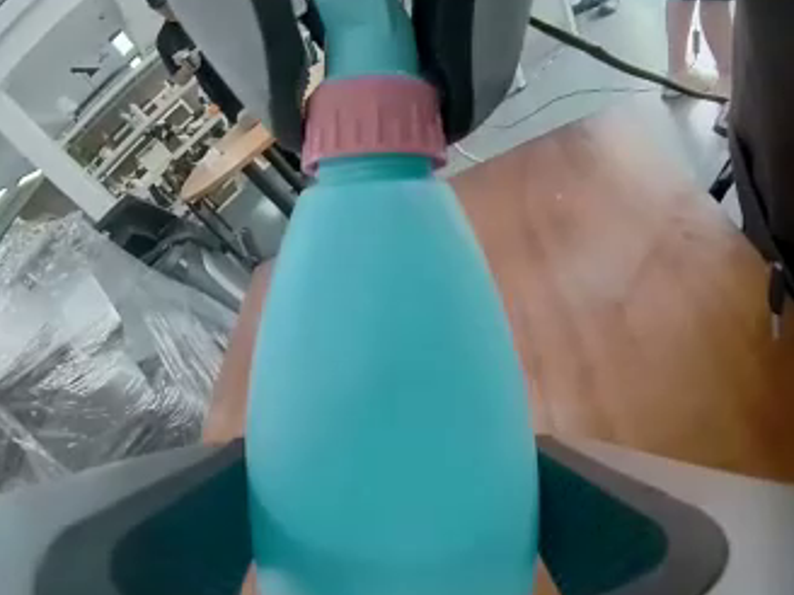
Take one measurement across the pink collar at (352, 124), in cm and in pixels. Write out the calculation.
Real size ~ 2.6 cm
Edge pixels: (306, 127), (438, 119)
Size in the image = sqrt((438 - 306)**2 + (127 - 119)**2) = 132 px
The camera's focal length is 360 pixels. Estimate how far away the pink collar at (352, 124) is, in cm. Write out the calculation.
Depth = focal length * real size / size in the image = 360 * 2.6 / 132 = 7.1 cm
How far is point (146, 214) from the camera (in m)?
1.235
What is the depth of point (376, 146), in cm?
6.5
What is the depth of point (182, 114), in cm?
332.6
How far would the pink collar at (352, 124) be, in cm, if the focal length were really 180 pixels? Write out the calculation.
Depth = focal length * real size / size in the image = 180 * 2.6 / 132 = 3.5 cm
